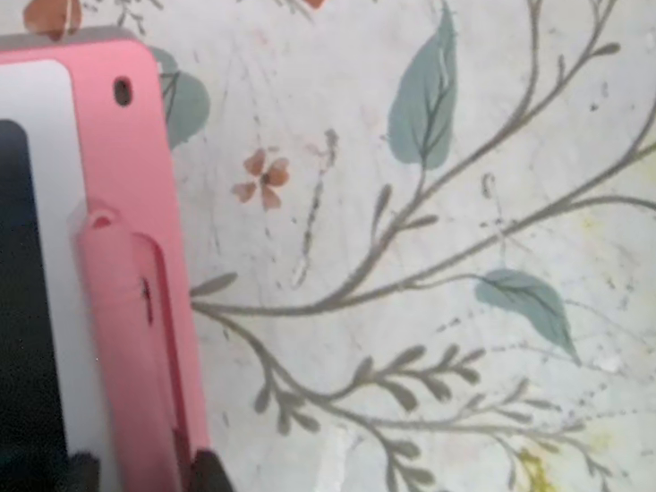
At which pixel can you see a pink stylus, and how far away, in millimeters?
(129, 339), 99 millimeters

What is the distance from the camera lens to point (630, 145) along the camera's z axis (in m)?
0.154

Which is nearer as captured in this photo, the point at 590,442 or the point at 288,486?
the point at 288,486

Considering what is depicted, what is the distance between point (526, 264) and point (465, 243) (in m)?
0.014

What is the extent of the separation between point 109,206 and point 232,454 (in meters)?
0.048

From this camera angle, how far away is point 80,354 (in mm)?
97

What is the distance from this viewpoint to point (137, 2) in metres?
0.100

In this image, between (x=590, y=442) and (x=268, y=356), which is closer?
(x=268, y=356)

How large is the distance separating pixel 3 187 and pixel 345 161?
6.5cm

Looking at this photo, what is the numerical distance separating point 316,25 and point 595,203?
0.070 meters

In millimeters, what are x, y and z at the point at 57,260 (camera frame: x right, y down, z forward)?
(-44, 3, 94)

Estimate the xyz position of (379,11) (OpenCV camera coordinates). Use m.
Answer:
(0.010, -0.044, 0.124)

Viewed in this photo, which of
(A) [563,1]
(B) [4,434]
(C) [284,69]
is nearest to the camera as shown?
(B) [4,434]

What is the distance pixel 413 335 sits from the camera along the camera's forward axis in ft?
0.431

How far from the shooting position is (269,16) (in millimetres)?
113

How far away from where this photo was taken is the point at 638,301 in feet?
0.512

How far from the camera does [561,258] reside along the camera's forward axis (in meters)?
0.146

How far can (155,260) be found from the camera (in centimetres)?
10.3
